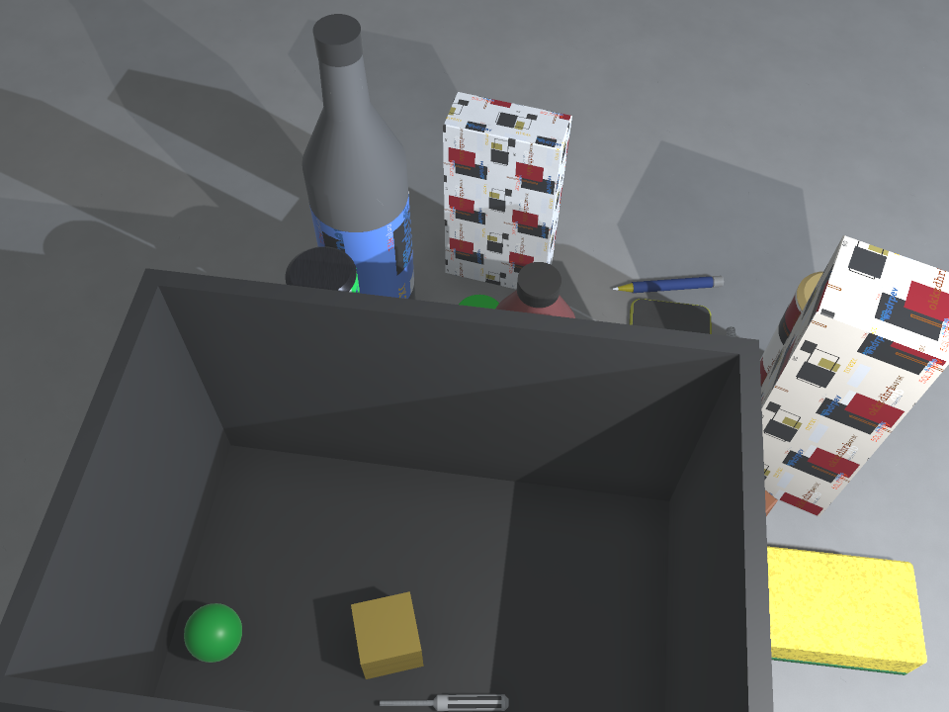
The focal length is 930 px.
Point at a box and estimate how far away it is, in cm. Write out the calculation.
Pixel: (501, 186)
Edge pixels: (443, 184), (559, 200)
Span in the image = sqrt((559 - 443)^2 + (200 - 184)^2) = 117 px
Physical span: about 9.6 cm
Depth = focal length * physical span / span in the image = 930 * 9.6 / 117 = 76.3 cm
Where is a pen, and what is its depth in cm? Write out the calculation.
Pixel: (672, 284)
Edge pixels: (613, 288), (722, 281)
Span in the image = sqrt((722 - 613)^2 + (288 - 281)^2) = 109 px
Physical span: about 10.0 cm
Depth = focal length * physical span / span in the image = 930 * 10.0 / 109 = 85.3 cm
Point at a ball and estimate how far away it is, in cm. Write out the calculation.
Pixel: (213, 632)
Edge pixels: (213, 603), (213, 662)
Span in the image = 662 - 603 = 59 px
Physical span: about 3.9 cm
Depth = focal length * physical span / span in the image = 930 * 3.9 / 59 = 61.5 cm
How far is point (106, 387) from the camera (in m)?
0.533
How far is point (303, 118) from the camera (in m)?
0.962
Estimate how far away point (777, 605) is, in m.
0.657
